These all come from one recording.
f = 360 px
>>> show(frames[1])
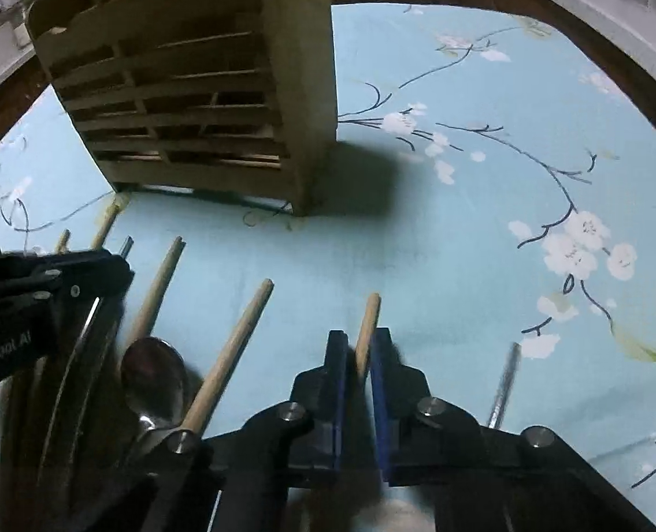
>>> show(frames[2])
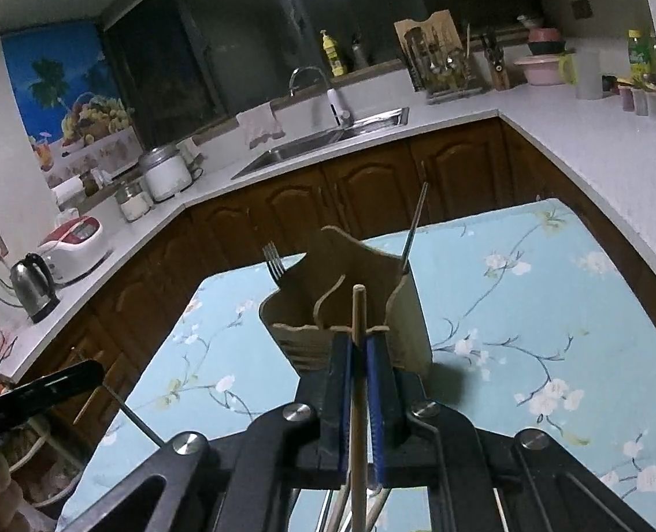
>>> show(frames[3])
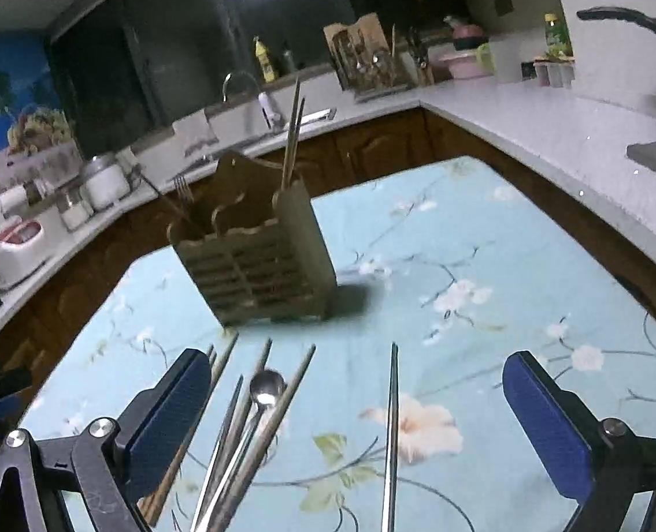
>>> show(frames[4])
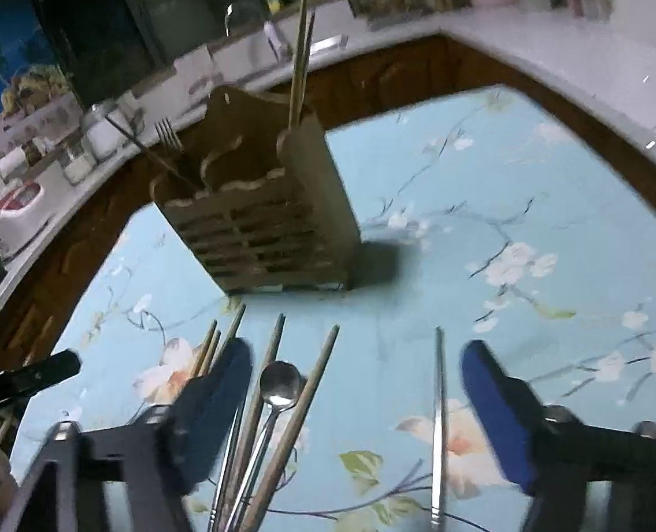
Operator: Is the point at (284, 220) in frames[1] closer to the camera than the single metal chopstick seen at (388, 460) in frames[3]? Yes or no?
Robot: yes
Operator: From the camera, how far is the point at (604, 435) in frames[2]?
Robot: 0.220 metres
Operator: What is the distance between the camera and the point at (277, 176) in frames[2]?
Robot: 1.434 metres
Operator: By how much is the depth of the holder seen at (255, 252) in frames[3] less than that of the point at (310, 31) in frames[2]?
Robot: 1.325 metres
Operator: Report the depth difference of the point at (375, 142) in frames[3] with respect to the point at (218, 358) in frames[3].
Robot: 0.943 metres
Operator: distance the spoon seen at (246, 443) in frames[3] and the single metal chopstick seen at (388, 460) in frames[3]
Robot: 0.118 metres
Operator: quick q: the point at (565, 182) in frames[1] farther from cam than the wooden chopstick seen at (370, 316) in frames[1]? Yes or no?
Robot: yes
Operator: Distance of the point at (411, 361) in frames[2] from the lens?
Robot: 0.328 metres
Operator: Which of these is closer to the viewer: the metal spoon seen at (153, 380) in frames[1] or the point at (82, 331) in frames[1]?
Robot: the metal spoon seen at (153, 380) in frames[1]
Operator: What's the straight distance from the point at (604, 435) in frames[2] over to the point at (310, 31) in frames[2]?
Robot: 2.086 metres
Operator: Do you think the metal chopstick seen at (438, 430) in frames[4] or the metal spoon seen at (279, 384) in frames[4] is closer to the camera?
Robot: the metal chopstick
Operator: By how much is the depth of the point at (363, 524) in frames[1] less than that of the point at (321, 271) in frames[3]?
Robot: 0.284 metres
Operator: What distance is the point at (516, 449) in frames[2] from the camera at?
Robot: 0.061 metres
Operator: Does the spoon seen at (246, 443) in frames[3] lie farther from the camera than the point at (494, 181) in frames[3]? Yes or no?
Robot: no
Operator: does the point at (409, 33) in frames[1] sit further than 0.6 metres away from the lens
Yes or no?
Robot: no
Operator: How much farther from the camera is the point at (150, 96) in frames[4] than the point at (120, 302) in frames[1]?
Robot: 1.589 metres
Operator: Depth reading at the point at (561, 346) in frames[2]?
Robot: 0.324 metres
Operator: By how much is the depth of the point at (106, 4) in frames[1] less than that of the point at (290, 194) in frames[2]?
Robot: 1.374 metres
